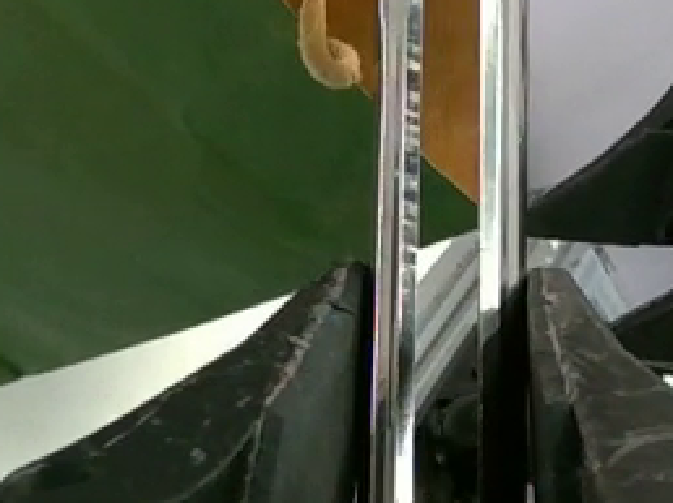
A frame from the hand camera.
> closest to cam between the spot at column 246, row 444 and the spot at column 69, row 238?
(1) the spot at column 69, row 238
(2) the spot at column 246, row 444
2
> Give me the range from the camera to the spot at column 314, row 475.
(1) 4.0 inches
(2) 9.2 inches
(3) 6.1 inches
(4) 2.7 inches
1
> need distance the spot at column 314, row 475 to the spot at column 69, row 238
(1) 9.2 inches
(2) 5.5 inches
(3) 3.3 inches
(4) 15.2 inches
1
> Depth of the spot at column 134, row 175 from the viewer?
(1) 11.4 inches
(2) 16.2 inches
1
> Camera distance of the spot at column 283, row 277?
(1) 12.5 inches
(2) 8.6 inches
1
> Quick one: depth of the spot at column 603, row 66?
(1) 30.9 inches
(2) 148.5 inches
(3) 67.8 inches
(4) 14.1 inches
1
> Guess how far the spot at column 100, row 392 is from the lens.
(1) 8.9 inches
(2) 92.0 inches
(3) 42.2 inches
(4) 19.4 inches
4
